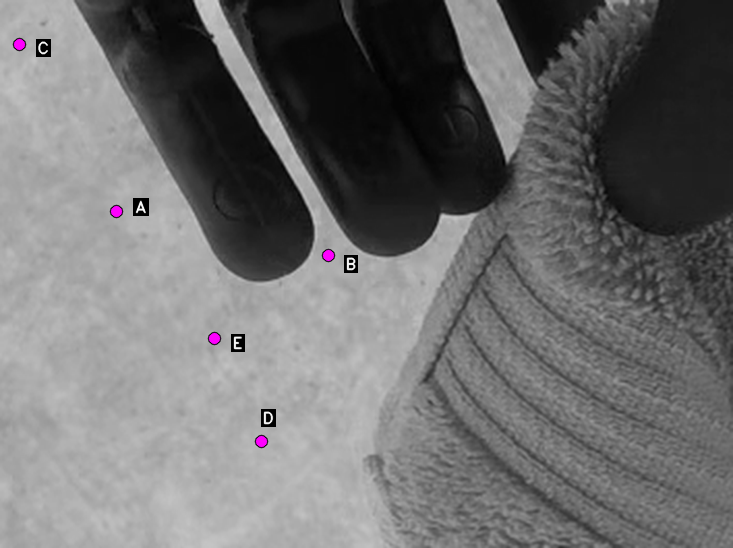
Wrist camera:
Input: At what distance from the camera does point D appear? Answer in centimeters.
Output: 67 centimeters
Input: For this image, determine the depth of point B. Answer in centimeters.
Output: 67 centimeters
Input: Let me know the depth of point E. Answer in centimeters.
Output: 66 centimeters
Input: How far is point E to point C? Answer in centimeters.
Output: 27 centimeters
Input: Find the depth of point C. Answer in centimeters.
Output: 66 centimeters
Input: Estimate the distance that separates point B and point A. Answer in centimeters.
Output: 17 centimeters
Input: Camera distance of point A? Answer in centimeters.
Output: 66 centimeters
